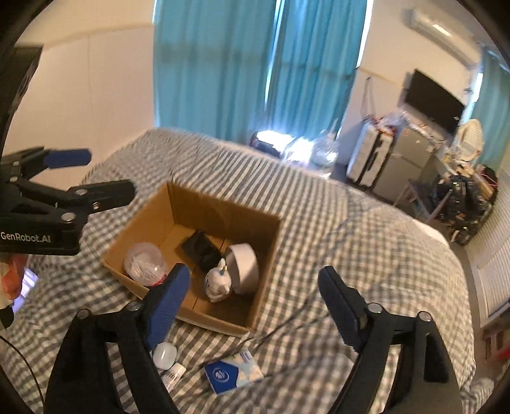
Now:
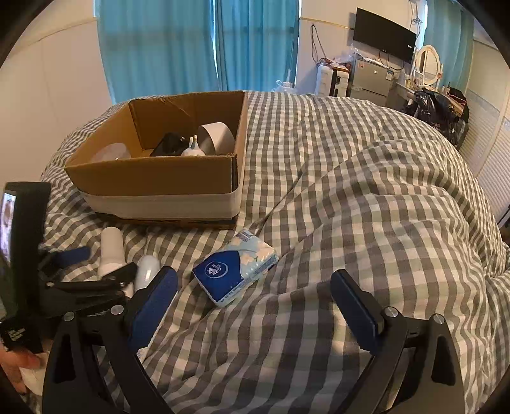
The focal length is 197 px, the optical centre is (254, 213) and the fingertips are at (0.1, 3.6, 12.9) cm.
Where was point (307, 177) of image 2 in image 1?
[308, 312]
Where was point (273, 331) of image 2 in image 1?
out of view
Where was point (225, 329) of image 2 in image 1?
[218, 411]
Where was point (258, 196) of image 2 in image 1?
[266, 316]
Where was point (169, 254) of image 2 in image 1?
[187, 344]
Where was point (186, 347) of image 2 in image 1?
[190, 410]
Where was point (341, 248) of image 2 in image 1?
[301, 393]
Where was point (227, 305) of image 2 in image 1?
[222, 395]
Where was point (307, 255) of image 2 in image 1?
[280, 388]
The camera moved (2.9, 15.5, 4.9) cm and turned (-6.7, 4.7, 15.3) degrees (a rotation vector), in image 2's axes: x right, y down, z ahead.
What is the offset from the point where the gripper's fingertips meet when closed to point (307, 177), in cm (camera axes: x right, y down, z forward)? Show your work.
Same point in image 1: (308, 312)
Lens distortion: too large to triangulate
Depth by eye ≈ 26.5 cm
Right of the camera ≈ 7.4 cm
Down from the camera ≈ -5.1 cm
From the fingertips = (right, down, depth) - fingertips = (7.4, -5.1, 26.5) - (0.1, 3.6, 12.9) = (7.3, -8.7, 13.6) cm
Between the fingers? no
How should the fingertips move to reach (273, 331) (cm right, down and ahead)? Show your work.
Same point in image 1: out of view, so can't triangulate
Depth by eye ≈ 11.0 cm
Right of the camera ≈ 1.2 cm
Down from the camera ≈ 7.6 cm
From the fingertips = (right, down, depth) - fingertips = (1.2, 7.6, 11.0) - (0.1, 3.6, 12.9) = (1.1, 4.0, -1.9) cm
Between the fingers? no
